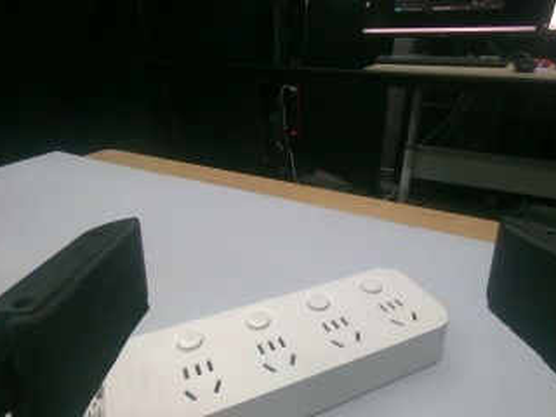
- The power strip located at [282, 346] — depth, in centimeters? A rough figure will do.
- 22 cm, roughly.
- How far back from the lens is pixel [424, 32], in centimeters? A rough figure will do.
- Roughly 156 cm.
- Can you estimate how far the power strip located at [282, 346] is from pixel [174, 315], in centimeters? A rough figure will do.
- That's roughly 10 cm.
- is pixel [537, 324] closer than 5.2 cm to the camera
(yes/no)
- no
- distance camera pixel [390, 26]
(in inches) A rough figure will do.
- Around 65 in.
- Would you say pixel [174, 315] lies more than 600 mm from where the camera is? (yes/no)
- no
